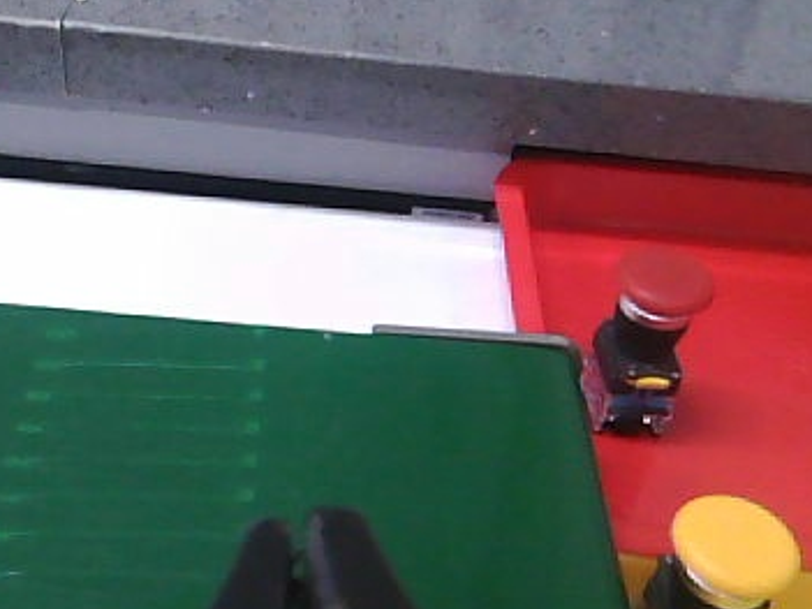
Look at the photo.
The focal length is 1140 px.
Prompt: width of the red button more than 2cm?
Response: Yes

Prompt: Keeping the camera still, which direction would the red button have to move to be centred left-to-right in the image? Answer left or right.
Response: Left

